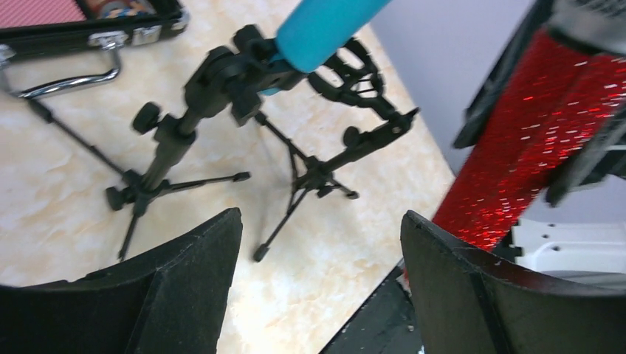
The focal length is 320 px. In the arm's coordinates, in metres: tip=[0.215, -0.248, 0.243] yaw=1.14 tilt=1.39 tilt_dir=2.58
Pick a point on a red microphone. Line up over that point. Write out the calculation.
Red microphone: at (564, 92)
Spot straight below the gripper: (182, 282)
Gap right in the image ≈ 0.041 m
Gap up in the image ≈ 0.029 m
Image right, in the arm's axes = (cos(yaw), sin(yaw)) = (cos(1.14), sin(1.14)) = (0.418, 0.909)
Image up, in the arm's axes = (-sin(yaw), cos(yaw)) = (-0.909, 0.418)
Move = gap right × image right + gap up × image up = 0.041 × (0.418, 0.909) + 0.029 × (-0.909, 0.418) = (-0.009, 0.049) m
Goal = tip + move = (0.215, -0.248) + (-0.009, 0.049) = (0.206, -0.199) m
Distance to move = √((-0.009)² + 0.049²) = 0.050 m
Lined up to begin with (within 0.02 m)? 0.050 ≥ 0.02, so no
